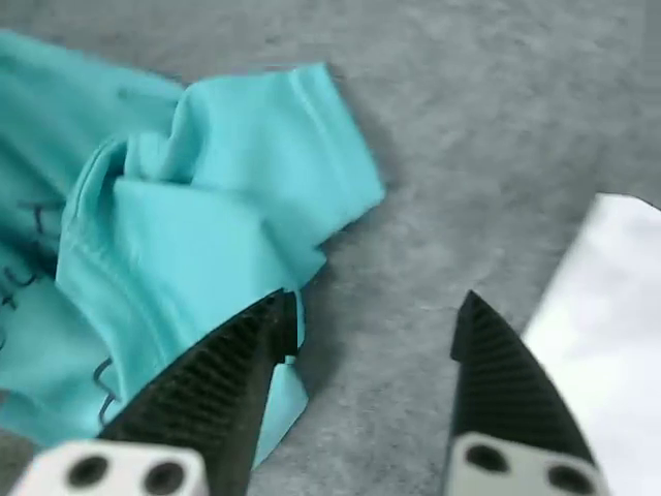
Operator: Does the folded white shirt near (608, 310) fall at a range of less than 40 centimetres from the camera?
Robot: yes
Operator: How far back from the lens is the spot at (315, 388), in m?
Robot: 0.238 metres
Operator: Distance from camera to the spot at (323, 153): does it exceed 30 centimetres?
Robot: no
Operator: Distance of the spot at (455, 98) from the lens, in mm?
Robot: 207 millimetres
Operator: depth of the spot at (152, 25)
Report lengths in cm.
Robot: 20.6 centimetres
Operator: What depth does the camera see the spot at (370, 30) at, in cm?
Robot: 20.2 centimetres
